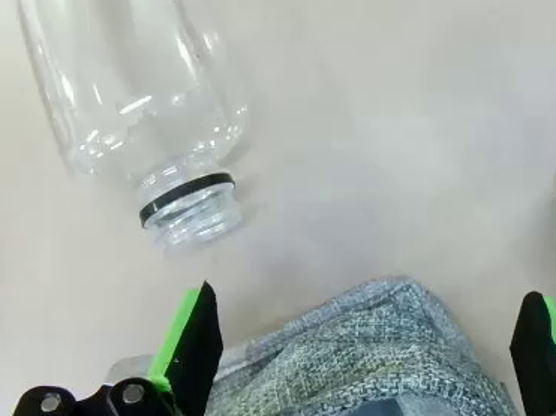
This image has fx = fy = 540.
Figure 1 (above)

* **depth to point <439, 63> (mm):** 233
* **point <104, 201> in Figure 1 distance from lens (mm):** 274
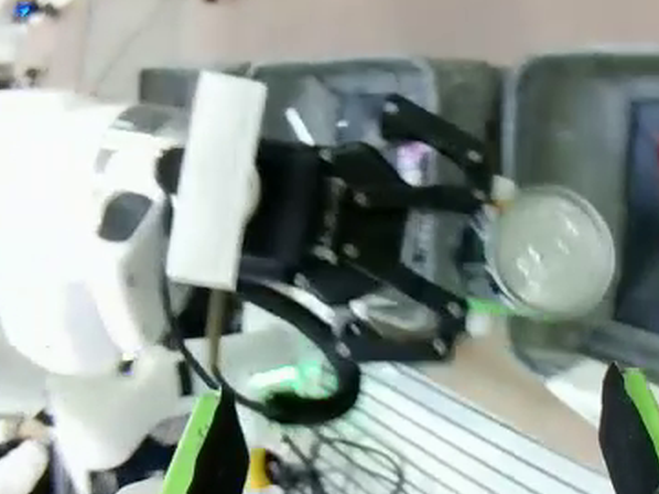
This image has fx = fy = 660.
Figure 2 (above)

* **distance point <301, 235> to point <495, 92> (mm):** 298
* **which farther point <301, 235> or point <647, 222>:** point <647, 222>
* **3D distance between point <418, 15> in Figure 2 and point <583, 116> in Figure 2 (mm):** 255
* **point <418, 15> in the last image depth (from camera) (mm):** 640
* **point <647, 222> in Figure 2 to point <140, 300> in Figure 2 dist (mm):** 350
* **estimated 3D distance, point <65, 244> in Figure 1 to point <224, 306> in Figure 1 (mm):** 96
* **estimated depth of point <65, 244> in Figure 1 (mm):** 279
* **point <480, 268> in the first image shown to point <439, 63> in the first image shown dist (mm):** 95
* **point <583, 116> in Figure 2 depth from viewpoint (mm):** 450
